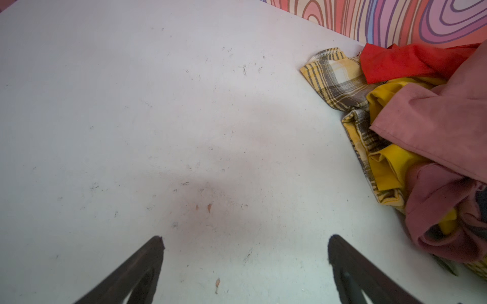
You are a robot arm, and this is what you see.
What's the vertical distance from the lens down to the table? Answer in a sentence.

The lens's height over the table is 7.4 inches.

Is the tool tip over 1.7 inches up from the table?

yes

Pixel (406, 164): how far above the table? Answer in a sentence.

Pixel (406, 164) is 1.5 inches above the table.

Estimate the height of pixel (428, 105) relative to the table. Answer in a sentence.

Relative to the table, the height of pixel (428, 105) is 2.9 inches.

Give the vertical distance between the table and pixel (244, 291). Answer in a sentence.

Measured up from the table, pixel (244, 291) is at 0.0 inches.

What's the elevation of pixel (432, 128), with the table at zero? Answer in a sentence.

Measured up from the table, pixel (432, 128) is at 2.6 inches.

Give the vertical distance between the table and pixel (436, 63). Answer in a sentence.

Pixel (436, 63) is 3.3 inches above the table.

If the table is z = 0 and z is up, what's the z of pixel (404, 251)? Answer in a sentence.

Measured up from the table, pixel (404, 251) is at 0.0 inches.

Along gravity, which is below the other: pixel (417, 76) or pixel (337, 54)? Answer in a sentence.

Of pixel (417, 76) and pixel (337, 54), pixel (337, 54) is lower.

